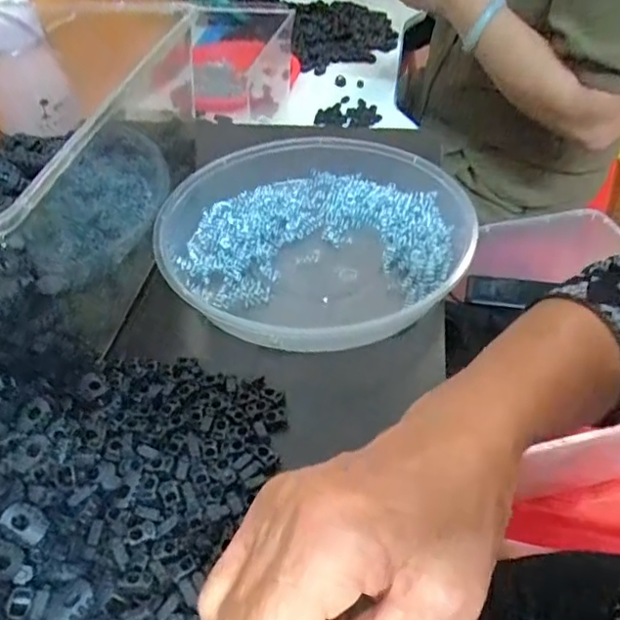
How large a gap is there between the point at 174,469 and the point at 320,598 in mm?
168

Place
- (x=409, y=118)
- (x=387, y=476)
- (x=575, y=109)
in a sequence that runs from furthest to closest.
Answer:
(x=409, y=118) > (x=575, y=109) > (x=387, y=476)

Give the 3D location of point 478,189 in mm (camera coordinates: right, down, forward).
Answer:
(260, -186, 859)

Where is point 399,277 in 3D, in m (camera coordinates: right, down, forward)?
(0.067, -0.024, 0.414)

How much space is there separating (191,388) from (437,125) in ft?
2.094

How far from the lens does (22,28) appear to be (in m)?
0.492

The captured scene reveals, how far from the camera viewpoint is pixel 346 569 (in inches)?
6.05

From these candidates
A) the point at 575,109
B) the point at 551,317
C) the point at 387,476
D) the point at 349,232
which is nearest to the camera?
the point at 387,476

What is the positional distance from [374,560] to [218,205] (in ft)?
1.210

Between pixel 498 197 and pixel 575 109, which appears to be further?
pixel 498 197

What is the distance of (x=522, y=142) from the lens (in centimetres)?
74.8

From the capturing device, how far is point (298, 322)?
15.75 inches

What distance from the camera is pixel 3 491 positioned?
0.906ft

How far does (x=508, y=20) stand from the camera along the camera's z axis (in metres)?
0.652

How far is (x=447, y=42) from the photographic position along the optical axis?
75.0 cm

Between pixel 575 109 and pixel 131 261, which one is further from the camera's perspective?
pixel 575 109

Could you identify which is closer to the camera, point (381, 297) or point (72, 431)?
point (72, 431)

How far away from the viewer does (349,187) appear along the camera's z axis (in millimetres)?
493

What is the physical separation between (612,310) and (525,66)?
0.487 m

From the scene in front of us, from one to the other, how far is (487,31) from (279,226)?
431 millimetres

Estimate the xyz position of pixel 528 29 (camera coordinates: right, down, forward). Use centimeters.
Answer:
(24.2, -31.0, 61.6)

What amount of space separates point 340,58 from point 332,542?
37.00 inches

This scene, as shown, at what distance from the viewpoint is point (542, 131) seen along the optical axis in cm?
71.7
